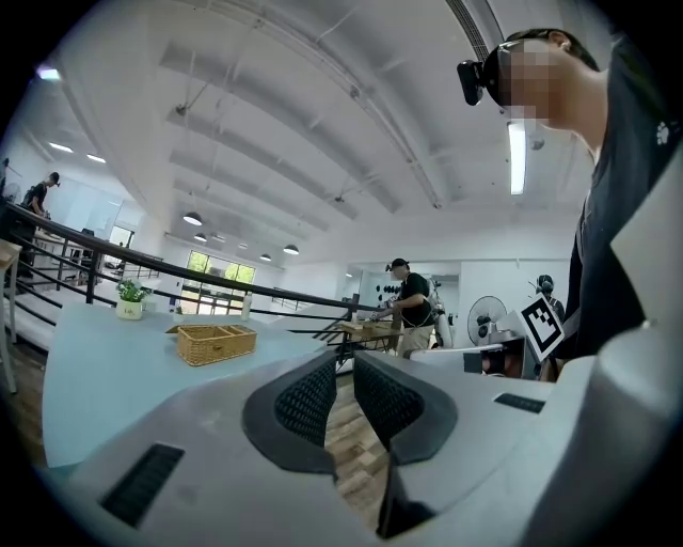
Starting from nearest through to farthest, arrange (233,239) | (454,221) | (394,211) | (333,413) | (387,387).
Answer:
(387,387) → (333,413) → (454,221) → (394,211) → (233,239)

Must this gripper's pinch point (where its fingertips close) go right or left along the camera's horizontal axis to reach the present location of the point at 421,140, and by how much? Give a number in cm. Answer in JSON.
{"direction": "right", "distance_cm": 115.8}

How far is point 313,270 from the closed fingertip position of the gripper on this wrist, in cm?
601.9

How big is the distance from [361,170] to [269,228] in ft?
14.79

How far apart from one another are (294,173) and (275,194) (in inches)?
49.50

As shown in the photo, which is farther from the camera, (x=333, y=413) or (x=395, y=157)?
(x=395, y=157)

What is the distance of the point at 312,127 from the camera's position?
2.14 m

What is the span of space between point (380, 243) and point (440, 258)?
164.4 centimetres

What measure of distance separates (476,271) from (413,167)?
2.25 metres

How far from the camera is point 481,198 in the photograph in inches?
101.04

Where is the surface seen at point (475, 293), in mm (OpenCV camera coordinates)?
(2449, 371, 2523)

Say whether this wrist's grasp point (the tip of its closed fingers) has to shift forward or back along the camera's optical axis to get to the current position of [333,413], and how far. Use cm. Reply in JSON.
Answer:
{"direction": "forward", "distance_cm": 110.1}

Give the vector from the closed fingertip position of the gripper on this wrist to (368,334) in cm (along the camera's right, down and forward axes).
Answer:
(27.8, 66.4, 169.3)

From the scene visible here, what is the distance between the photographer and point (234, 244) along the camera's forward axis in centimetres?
579.4

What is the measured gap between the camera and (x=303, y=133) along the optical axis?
2160 mm

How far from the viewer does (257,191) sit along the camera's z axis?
13.701ft

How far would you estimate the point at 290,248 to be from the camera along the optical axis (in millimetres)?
5044

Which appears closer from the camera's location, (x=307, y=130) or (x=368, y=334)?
(x=368, y=334)

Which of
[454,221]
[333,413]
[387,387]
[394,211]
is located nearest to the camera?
[387,387]

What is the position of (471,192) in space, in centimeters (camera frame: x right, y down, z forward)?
(258.8, -164.6, 259.4)

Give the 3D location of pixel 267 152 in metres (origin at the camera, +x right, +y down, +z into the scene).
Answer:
(-1.709, -2.701, 2.903)

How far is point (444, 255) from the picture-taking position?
305.3cm

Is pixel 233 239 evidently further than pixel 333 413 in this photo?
Yes

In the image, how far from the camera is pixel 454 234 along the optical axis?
2.99 metres

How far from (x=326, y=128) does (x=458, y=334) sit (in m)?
4.38

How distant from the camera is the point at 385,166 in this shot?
9.220ft

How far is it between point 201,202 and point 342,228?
5171 mm
